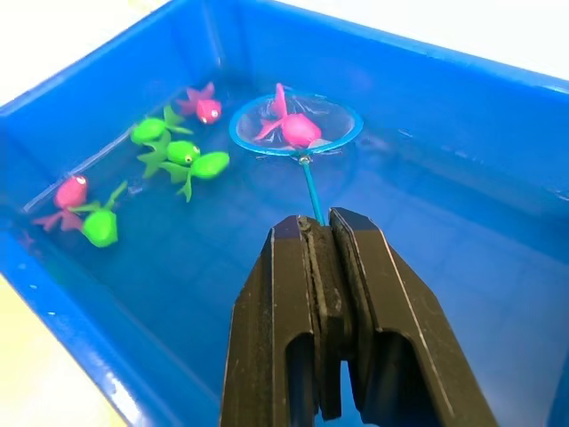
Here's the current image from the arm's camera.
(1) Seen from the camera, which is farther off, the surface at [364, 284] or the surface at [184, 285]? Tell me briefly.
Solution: Probably the surface at [184, 285].
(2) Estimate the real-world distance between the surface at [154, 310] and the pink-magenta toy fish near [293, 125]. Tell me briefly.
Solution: Approximately 12.2 centimetres.
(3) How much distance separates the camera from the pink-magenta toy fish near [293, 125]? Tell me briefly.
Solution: The camera is 19.2 centimetres from the pink-magenta toy fish near [293, 125].
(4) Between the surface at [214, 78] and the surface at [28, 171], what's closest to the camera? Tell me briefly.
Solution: The nearer one is the surface at [28, 171].
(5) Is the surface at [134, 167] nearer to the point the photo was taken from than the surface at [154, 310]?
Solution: no
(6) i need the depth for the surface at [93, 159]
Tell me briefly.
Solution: 23.3 centimetres from the camera.
